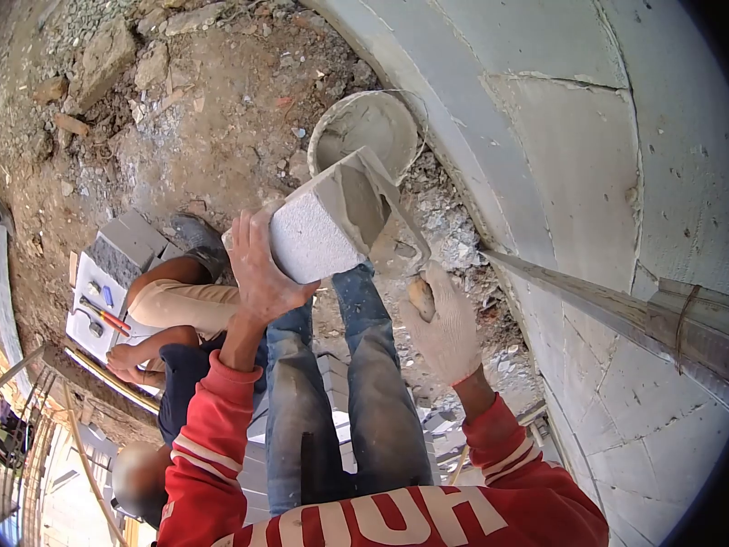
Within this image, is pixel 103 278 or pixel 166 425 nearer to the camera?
pixel 166 425

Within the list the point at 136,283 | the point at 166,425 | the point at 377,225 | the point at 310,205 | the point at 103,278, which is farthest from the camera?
the point at 103,278

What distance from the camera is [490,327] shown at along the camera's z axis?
149.7 cm

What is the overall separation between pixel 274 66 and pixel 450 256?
909mm

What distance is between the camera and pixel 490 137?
0.393 m

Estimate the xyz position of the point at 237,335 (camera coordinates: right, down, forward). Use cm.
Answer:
(-16.1, 8.2, 32.8)

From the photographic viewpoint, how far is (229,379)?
11.99 inches

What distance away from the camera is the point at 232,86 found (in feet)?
2.005

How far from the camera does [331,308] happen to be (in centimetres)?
117.7

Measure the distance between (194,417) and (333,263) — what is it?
0.274m

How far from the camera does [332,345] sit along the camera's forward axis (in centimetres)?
129.2

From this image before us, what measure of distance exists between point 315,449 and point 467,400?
0.309 metres

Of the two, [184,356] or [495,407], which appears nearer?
[495,407]

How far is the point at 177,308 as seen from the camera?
52.8 cm

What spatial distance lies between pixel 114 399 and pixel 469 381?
254.0 cm

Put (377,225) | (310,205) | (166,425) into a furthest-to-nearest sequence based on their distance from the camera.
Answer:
1. (166,425)
2. (377,225)
3. (310,205)

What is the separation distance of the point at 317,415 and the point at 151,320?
0.417 meters

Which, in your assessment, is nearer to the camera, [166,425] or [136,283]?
[166,425]

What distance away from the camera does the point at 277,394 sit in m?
0.544

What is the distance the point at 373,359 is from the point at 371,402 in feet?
0.319

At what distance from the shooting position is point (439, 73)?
363 mm

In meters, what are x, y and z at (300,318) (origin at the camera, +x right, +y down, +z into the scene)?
(-0.164, 0.118, 0.708)

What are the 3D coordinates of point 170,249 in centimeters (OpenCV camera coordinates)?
(-70.3, -8.1, 84.0)
